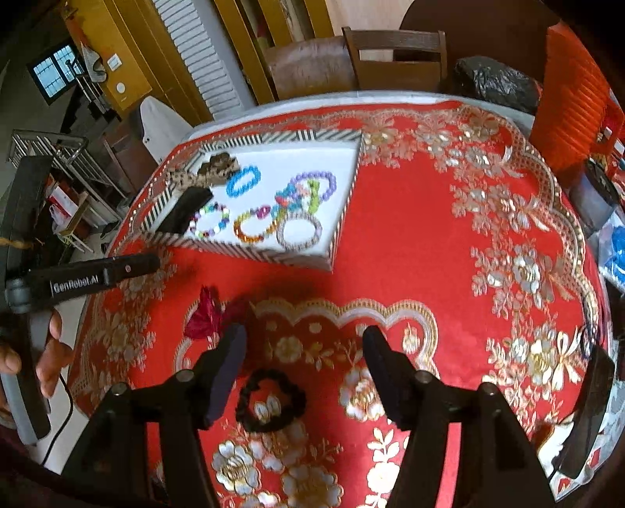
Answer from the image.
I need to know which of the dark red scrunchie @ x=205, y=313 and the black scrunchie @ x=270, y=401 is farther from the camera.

The dark red scrunchie

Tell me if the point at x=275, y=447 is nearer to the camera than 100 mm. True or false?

False

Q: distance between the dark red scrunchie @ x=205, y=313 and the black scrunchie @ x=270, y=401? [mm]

114 mm

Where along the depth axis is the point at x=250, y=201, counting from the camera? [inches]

13.2 in

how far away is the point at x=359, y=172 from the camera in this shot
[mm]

315 mm

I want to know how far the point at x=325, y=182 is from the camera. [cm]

31.6 cm

